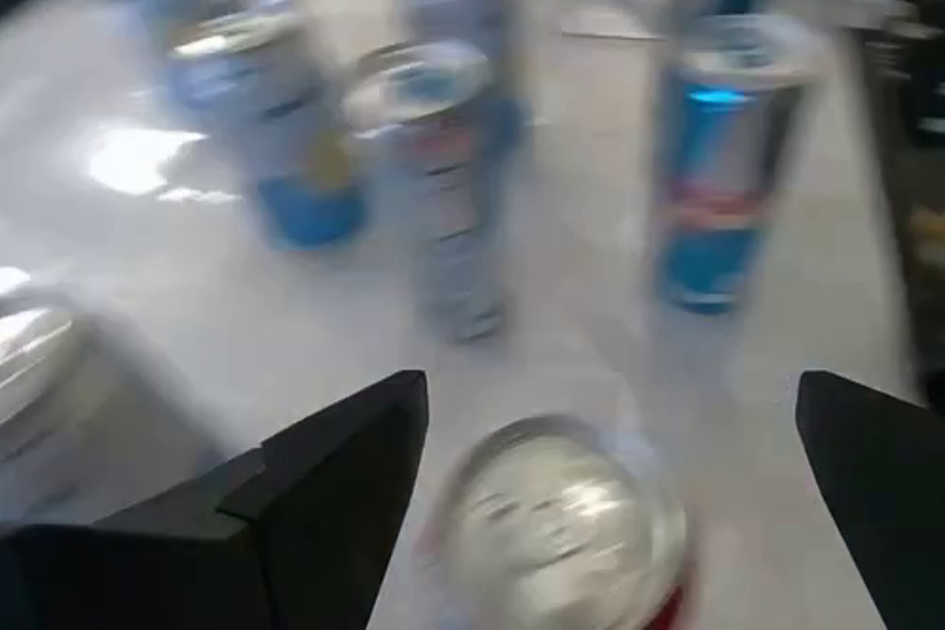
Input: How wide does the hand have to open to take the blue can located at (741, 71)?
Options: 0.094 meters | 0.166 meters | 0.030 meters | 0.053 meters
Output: 0.053 meters
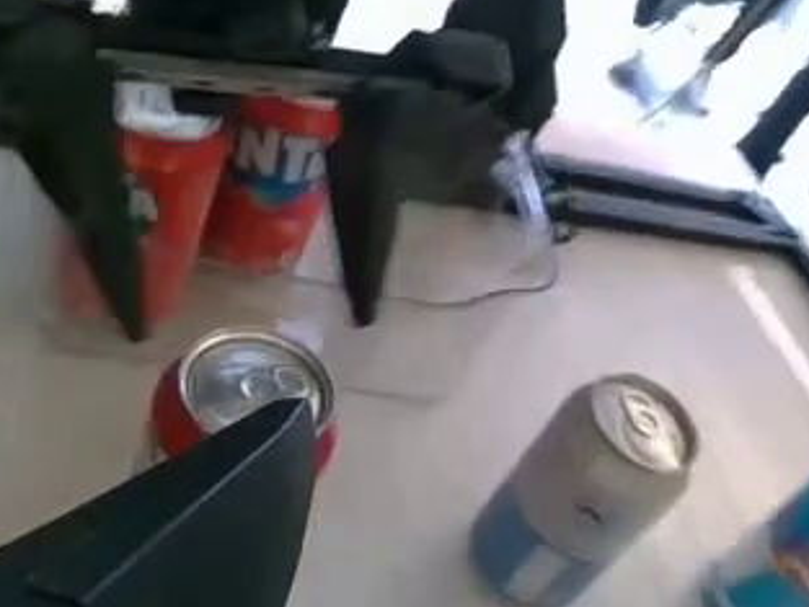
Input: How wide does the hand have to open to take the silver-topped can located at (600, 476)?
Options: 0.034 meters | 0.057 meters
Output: 0.057 meters
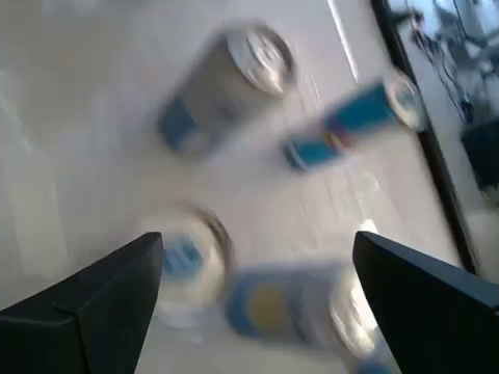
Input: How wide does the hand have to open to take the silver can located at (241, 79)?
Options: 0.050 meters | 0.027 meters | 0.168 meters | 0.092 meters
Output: 0.050 meters
